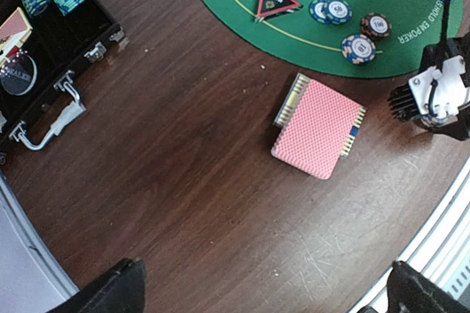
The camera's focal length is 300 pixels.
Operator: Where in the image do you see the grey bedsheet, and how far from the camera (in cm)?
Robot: I don't see the grey bedsheet anywhere in the frame.
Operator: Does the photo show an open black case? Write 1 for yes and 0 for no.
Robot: 1
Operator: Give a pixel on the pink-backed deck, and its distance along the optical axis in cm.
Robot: (317, 128), 31.2 centimetres
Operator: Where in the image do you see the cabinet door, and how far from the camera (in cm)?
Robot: I don't see the cabinet door anywhere in the frame.
